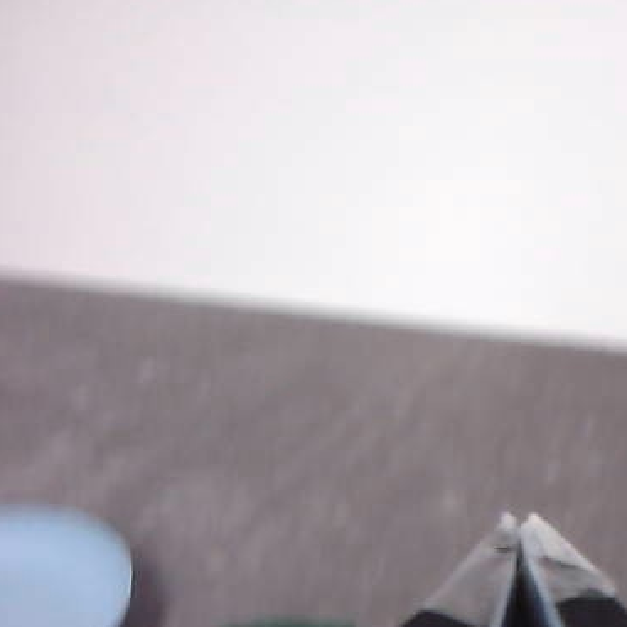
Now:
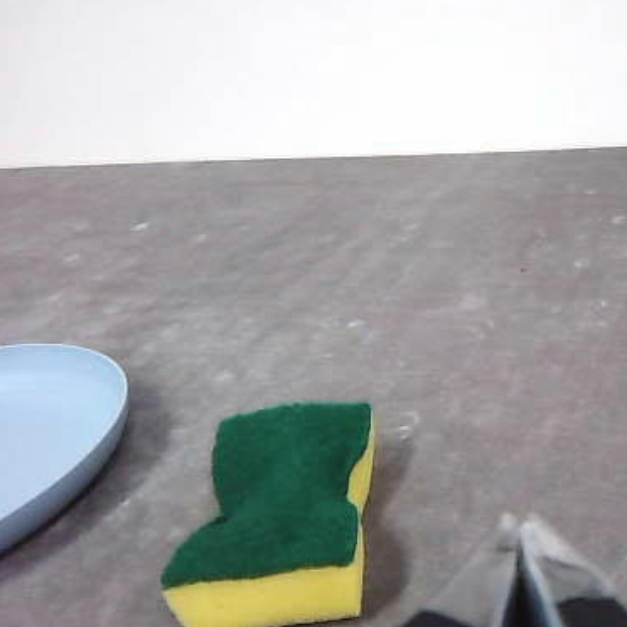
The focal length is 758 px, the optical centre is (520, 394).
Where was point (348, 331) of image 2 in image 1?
[337, 519]
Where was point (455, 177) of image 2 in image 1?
[447, 351]
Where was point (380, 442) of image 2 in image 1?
out of view
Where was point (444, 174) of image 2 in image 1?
[436, 346]
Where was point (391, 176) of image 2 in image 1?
[388, 340]
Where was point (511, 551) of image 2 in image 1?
on the gripper
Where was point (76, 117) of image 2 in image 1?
[97, 240]
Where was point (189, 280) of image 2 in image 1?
[191, 439]
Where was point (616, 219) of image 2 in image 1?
[588, 423]
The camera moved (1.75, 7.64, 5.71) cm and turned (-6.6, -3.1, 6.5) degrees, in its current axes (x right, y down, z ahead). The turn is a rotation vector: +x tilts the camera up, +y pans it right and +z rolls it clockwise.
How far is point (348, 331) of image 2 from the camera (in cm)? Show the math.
In image 1: (337, 519)
Lens distortion: small
Without the rotation = (337, 519) rotated by (6.6, 3.1, -6.5) degrees = (392, 447)
Disparity in y = 447 - 331 = 116 px
Pixels from centre = 447 - 394 = 53 px
Depth = (focal length * move down - pixels from centre * move ahead) / disparity = (758 * 7.64 - 53 * 5.71) / 116 = (5791.12 - 302.63) / 116 = 5488.49 / 116 = 47.3 cm
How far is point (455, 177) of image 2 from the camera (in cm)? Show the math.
In image 1: (447, 351)
Lens distortion: small
Without the rotation = (447, 351) rotated by (6.6, 3.1, -6.5) degrees = (478, 269)
Disparity in y = 269 - 177 = 92 px
Pixels from centre = 269 - 394 = -125 px
Depth = (focal length * move down - pixels from centre * move ahead) / disparity = (758 * 7.64 - (-125) * 5.71) / 92 = (5791.12 - (-713.75)) / 92 = 6504.87 / 92 = 70.7 cm
